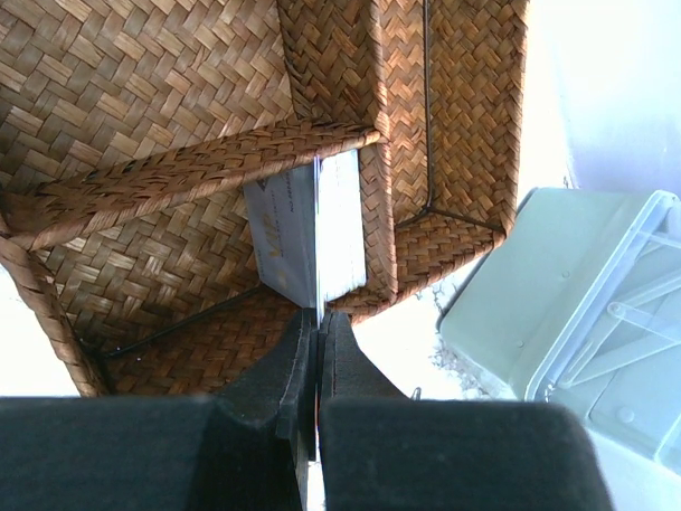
camera-nearest of the point at (37, 247) and the point at (97, 9) = The point at (37, 247)
camera-nearest of the point at (31, 211) and the point at (191, 44) = The point at (31, 211)
camera-nearest of the point at (50, 481) and the point at (603, 366) = The point at (50, 481)
the point at (105, 180) depth value = 191 mm
real distance the point at (50, 481) to the point at (97, 9) = 213 mm
3D distance between the point at (37, 247) and the point at (105, 180) = 65 mm
